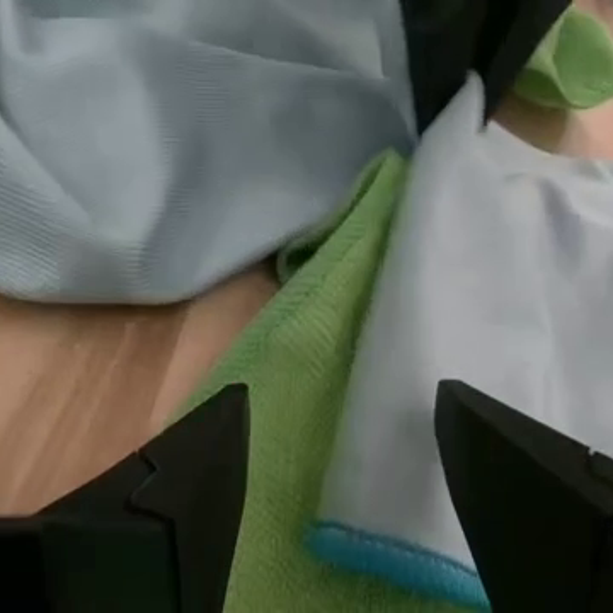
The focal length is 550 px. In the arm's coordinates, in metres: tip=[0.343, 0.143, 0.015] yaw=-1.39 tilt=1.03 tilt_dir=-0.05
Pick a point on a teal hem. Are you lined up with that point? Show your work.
Teal hem: pixel (363, 552)
Where the gripper would land if it went straight down: (317, 428)
Offset right in the image ≈ 0.007 m
Offset up in the image ≈ -0.026 m
Image right, in the arm's axes = (cos(yaw), sin(yaw)) = (cos(-1.39), sin(-1.39)) = (0.180, -0.984)
Image up, in the arm's axes = (-sin(yaw), cos(yaw)) = (0.984, 0.180)
Move = offset right × image right + offset up × image up = 0.007 × (0.180, -0.984) + (-0.026) × (0.984, 0.180) = (-0.024, -0.012) m
New position = tip + move = (0.343, 0.143) + (-0.024, -0.012) = (0.319, 0.131) m
Length of the move = √((-0.024)² + (-0.012)²) = 0.027 m
Lined up (within 0.02 m)? 0.027 ≥ 0.02, so no
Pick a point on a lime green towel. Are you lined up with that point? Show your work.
Lime green towel: pixel (576, 75)
Where the gripper would land if it went straight down: (317, 428)
Offset right in the image ≈ 0.142 m
Offset up in the image ≈ 0.206 m
Image right, in the arm's axes = (cos(yaw), sin(yaw)) = (cos(-1.39), sin(-1.39)) = (0.180, -0.984)
Image up, in the arm's axes = (-sin(yaw), cos(yaw)) = (0.984, 0.180)
Move = offset right × image right + offset up × image up = 0.142 × (0.180, -0.984) + 0.206 × (0.984, 0.180) = (0.228, -0.103) m
New position = tip + move = (0.343, 0.143) + (0.228, -0.103) = (0.571, 0.040) m
Length of the move = √(0.228² + (-0.103)²) = 0.250 m
Lined up (within 0.02 m)? 0.250 ≥ 0.02, so no
